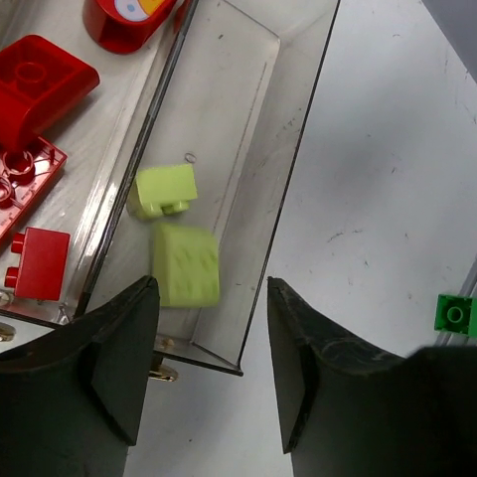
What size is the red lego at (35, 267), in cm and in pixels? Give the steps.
True size: about 3.1 cm
Edge pixels: (31, 298), (42, 229)
Apparent size = sqrt((42 - 31)^2 + (298 - 229)^2) = 70 px
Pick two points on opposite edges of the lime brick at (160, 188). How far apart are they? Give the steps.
True size: about 2.6 cm
Edge pixels: (156, 167), (165, 214)
Apparent size = sqrt((165 - 156)^2 + (214 - 167)^2) = 48 px
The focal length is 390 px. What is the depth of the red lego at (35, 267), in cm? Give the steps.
Distance = focal length * true size / apparent size = 390 * 3.1 / 70 = 17.3 cm
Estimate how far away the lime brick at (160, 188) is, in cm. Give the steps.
Distance = focal length * true size / apparent size = 390 * 2.6 / 48 = 21.1 cm
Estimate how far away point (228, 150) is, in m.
0.26
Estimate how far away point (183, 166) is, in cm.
21.0
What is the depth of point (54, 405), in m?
0.06
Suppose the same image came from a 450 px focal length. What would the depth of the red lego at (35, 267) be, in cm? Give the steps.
Distance = focal length * true size / apparent size = 450 * 3.1 / 70 = 19.9 cm
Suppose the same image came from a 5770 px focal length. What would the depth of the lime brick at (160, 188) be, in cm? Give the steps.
Distance = focal length * true size / apparent size = 5770 * 2.6 / 48 = 312.5 cm
